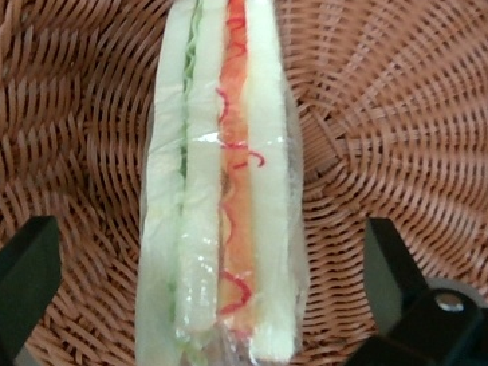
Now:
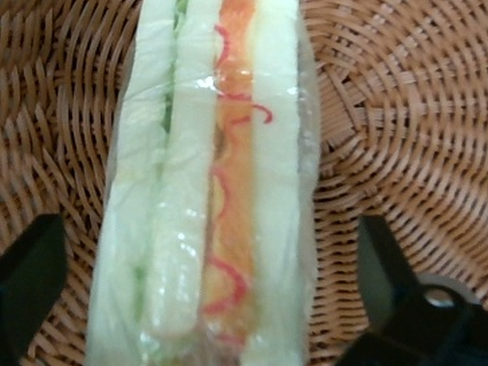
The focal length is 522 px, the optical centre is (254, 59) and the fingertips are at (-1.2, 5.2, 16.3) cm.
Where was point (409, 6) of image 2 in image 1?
[376, 53]
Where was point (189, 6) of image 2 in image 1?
[195, 72]
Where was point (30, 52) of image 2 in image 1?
[63, 109]
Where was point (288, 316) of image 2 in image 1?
[284, 313]
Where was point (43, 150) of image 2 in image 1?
[77, 189]
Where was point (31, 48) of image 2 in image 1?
[64, 105]
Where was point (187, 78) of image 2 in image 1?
[196, 134]
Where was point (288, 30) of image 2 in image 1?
[274, 90]
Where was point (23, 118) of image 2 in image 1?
[60, 164]
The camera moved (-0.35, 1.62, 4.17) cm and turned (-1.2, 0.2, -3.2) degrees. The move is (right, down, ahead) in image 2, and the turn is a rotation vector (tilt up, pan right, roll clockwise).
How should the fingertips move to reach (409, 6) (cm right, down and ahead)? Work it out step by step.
Match in image 1: (376, 53)
Lens distortion: small
Corrected for the turn = (376, 53) rotated by (1.2, -0.2, 3.2) degrees = (375, 49)
Disparity in y = 49 - 6 = 43 px
Pixels from centre = 49 - 59 = -10 px
Depth = (focal length * move down - pixels from centre * move ahead) / disparity = (522 * 1.62 - (-10) * 4.17) / 43 = (845.64 - (-41.7)) / 43 = 887.34 / 43 = 20.6 cm
Right of the camera = (x - centre x) * depth / focal length = (409 - 254) * 20.6 / 522 = 6.1 cm
Down from the camera = (y - centre y) * depth / focal length = (6 - 59) * 20.6 / 522 = -2.1 cm
From the fingertips = (right, down, depth) - fingertips = (6.1, -2.1, 20.6) - (-1.2, 5.2, 16.3) = (7.3, -7.3, 4.3) cm
Between the fingers? no
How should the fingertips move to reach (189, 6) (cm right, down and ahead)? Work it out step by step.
Match in image 1: (195, 72)
Lens distortion: small
Corrected for the turn = (195, 72) rotated by (1.2, -0.2, 3.2) degrees = (193, 58)
Disparity in y = 58 - 6 = 52 px
Pixels from centre = 58 - 59 = -1 px
Depth = (focal length * move down - pixels from centre * move ahead) / disparity = (522 * 1.62 - (-1) * 4.17) / 52 = (845.64 - (-4.17)) / 52 = 849.81 / 52 = 16.3 cm
Right of the camera = (x - centre x) * depth / focal length = (189 - 254) * 16.3 / 522 = -2.0 cm
Down from the camera = (y - centre y) * depth / focal length = (6 - 59) * 16.3 / 522 = -1.7 cm
From the fingertips = (right, down, depth) - fingertips = (-2.0, -1.7, 16.3) - (-1.2, 5.2, 16.3) = (-0.8, -6.9, 0.0) cm
Between the fingers? no
